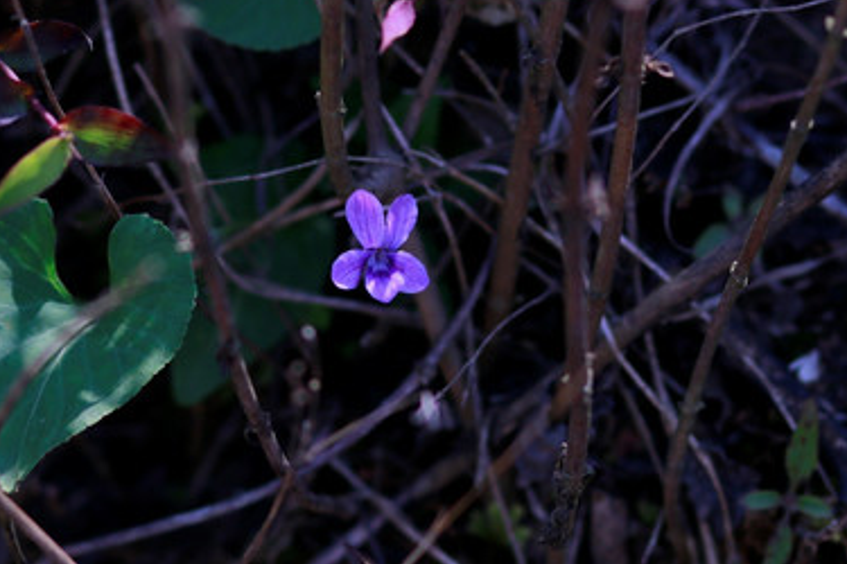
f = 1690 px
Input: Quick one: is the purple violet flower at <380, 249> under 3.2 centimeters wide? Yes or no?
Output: Yes.
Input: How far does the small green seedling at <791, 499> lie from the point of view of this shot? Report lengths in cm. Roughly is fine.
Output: 30 centimeters.
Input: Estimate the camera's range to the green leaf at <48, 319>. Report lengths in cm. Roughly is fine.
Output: 27 centimeters.
